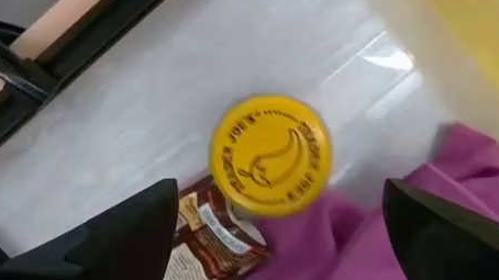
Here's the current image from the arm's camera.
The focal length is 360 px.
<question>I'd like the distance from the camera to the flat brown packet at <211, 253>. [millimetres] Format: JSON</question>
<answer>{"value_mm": 237}</answer>
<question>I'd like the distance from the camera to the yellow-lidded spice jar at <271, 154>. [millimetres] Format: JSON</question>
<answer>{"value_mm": 231}</answer>
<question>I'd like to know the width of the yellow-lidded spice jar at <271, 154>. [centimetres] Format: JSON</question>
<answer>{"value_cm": 7.9}</answer>
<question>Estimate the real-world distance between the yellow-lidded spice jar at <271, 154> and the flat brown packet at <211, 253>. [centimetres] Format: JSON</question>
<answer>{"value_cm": 7.7}</answer>
